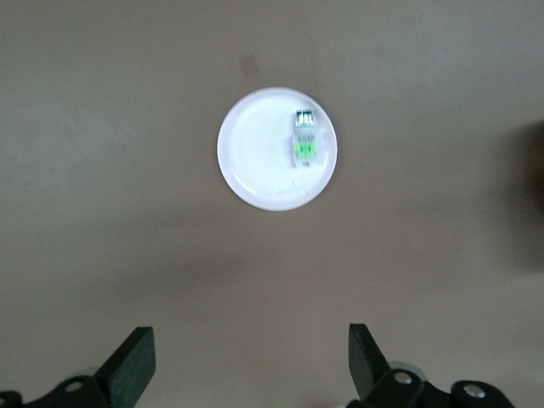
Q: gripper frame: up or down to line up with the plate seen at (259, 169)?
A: Up.
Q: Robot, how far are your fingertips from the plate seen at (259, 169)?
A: About 39 centimetres.
